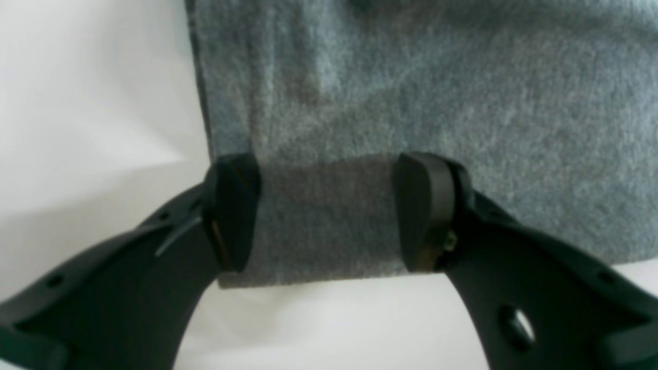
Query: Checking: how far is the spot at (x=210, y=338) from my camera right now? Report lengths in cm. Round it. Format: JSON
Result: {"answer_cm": 13}
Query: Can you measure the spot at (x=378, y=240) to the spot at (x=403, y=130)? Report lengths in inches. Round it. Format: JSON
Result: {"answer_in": 2}
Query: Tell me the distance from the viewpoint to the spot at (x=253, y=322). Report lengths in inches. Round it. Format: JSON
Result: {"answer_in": 5}
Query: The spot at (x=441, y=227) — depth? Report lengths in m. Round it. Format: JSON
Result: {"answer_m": 0.08}
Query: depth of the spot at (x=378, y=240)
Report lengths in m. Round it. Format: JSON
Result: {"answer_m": 0.11}
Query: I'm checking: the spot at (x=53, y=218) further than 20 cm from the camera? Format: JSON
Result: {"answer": false}
